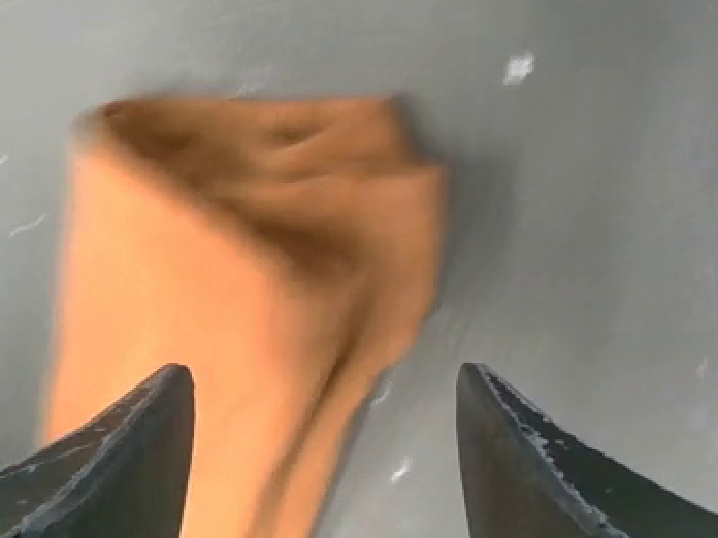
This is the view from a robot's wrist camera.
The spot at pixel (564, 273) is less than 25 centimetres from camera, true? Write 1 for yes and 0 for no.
1
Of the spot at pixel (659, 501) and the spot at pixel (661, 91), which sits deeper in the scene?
the spot at pixel (661, 91)
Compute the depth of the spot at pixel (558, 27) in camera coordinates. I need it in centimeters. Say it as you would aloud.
eighteen centimetres
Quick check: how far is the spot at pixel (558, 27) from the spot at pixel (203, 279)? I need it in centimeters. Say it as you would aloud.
ten centimetres
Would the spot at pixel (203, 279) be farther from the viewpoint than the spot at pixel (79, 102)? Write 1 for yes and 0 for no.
0
